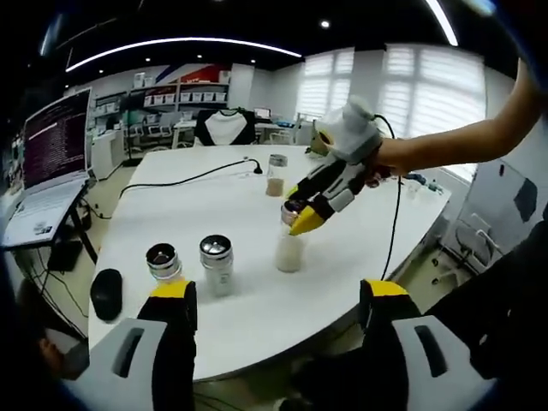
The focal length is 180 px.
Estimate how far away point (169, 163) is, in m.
0.74
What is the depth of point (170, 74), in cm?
328.3
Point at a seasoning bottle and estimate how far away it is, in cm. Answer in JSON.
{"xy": [276, 162], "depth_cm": 52.1}
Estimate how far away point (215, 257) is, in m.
0.20
